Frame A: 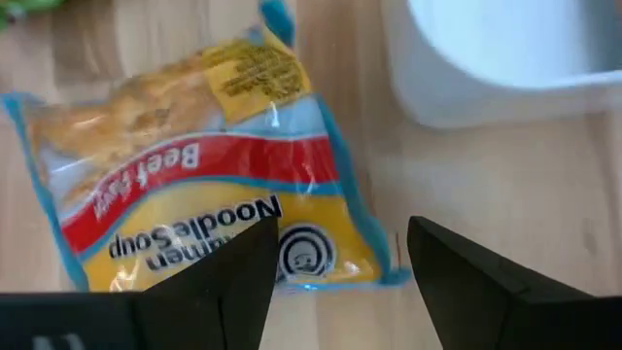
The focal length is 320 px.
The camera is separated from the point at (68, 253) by 4.6 in.
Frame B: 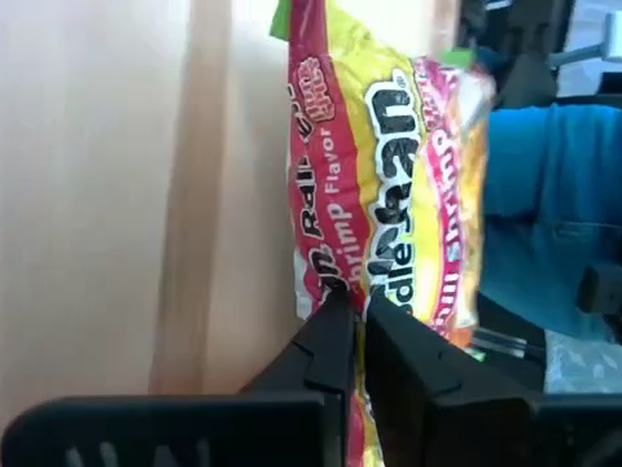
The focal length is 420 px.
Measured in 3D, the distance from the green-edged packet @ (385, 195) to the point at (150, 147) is 2.0 in.
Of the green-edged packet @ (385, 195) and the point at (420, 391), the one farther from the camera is the green-edged packet @ (385, 195).
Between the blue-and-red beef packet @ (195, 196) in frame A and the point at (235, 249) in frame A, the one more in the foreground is the point at (235, 249) in frame A.
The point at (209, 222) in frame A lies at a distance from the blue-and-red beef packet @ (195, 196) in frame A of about 0.4 in.
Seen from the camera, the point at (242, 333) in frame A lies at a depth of 2.8 in.
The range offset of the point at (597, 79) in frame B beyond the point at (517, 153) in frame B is 16.9 in.
